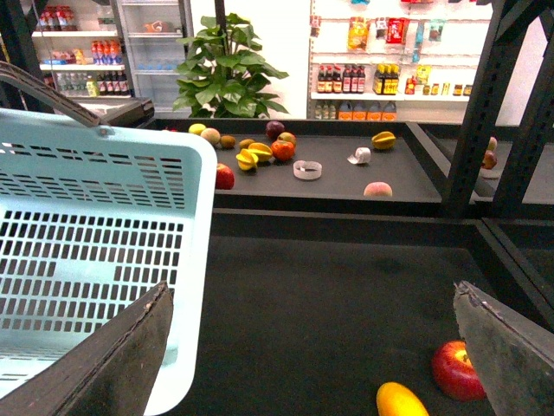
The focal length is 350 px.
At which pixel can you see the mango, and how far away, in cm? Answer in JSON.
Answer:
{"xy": [400, 401], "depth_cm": 46.2}

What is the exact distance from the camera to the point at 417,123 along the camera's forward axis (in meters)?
1.51

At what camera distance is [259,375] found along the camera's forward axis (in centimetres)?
54.6

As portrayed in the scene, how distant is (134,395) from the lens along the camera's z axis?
0.08m

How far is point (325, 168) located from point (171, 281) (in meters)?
0.82

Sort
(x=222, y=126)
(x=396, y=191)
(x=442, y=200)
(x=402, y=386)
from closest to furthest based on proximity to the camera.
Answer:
(x=402, y=386)
(x=442, y=200)
(x=396, y=191)
(x=222, y=126)

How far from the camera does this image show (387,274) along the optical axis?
0.74 metres

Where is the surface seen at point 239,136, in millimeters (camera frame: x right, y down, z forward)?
(-171, -345, 1567)

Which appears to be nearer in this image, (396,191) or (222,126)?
(396,191)

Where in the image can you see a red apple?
(459, 368)

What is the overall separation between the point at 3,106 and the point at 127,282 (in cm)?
61.4

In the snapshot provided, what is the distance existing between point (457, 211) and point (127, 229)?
2.413ft

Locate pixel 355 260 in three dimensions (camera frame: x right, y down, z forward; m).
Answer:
(0.178, 0.109, 0.785)

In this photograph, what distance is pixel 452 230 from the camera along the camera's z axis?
2.648 ft

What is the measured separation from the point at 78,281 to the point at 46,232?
8.8 cm

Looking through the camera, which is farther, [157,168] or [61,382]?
[157,168]

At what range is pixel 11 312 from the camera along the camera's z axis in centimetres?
47.8

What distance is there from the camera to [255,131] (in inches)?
62.76

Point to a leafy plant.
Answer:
[227,73]

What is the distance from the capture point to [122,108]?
56.41 inches
